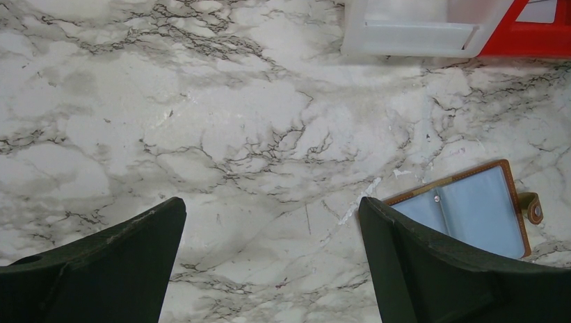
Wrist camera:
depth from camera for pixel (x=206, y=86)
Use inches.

~10.6 in.

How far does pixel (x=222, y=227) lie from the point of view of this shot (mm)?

~278 mm.

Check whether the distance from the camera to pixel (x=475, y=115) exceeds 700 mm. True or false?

False.

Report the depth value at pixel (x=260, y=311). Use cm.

~28.6 cm.

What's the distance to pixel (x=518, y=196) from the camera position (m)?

~0.297 m.

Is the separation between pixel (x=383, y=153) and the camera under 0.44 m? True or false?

True.

